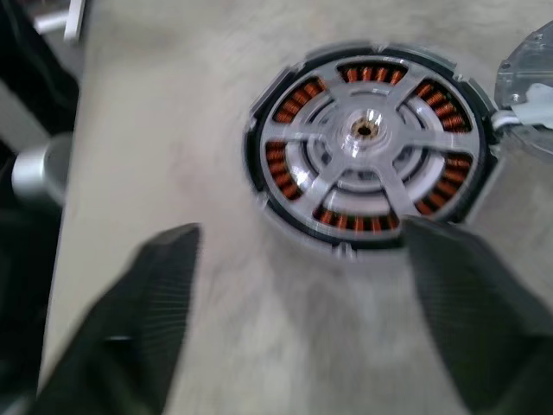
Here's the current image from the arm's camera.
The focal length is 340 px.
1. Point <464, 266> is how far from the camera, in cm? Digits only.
7.1
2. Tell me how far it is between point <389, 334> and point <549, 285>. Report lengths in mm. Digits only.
54
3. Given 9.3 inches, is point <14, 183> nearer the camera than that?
No
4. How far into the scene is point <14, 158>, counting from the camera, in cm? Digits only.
33.6
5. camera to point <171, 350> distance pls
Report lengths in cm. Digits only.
7.4
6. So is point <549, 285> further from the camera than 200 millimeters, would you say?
No
